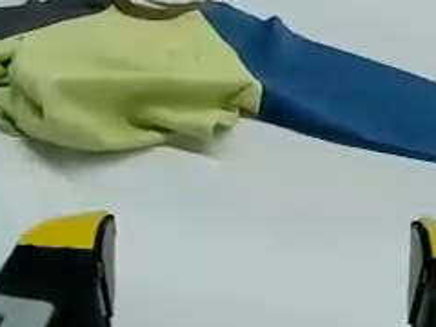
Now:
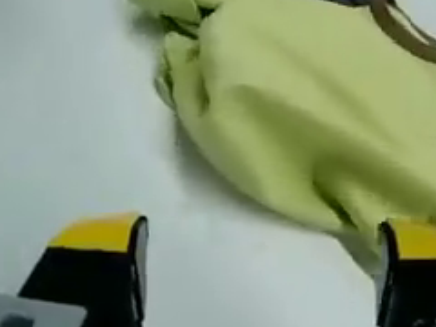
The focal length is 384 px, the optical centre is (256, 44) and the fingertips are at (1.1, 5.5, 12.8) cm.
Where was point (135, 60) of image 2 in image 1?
out of view
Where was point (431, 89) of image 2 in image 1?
[179, 33]
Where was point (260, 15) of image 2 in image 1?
[43, 46]
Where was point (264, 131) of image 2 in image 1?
[85, 106]
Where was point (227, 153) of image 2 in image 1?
[69, 131]
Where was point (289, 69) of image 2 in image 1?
[80, 67]
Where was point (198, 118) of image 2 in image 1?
[41, 122]
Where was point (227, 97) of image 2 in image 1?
[52, 95]
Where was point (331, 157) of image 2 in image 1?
[131, 98]
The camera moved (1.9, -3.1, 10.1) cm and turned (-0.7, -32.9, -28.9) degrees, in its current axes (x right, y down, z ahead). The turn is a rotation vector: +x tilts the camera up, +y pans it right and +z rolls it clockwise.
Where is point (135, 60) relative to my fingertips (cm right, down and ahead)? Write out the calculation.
Match in image 1: out of view, so can't triangulate
Estimated depth ≈ 27.1 cm
Right of the camera ≈ -8.9 cm
Down from the camera ≈ 1.2 cm
From the fingertips = (right, down, depth) − fingertips = (-8.9, 1.2, 27.1) − (1.1, 5.5, 12.8) = (-10.0, -4.3, 14.3) cm
Would the fingertips close on that exact spot? no
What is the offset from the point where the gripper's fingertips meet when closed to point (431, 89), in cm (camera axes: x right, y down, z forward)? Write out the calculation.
Match in image 1: (179, 33)
Lens distortion: too large to triangulate
Estimated depth ≈ 28.0 cm
Right of the camera ≈ 13.8 cm
Down from the camera ≈ 3.6 cm
From the fingertips = (right, down, depth) − fingertips = (13.8, 3.6, 28.0) − (1.1, 5.5, 12.8) = (12.7, -1.9, 15.2) cm
Would the fingertips close on that exact spot? no
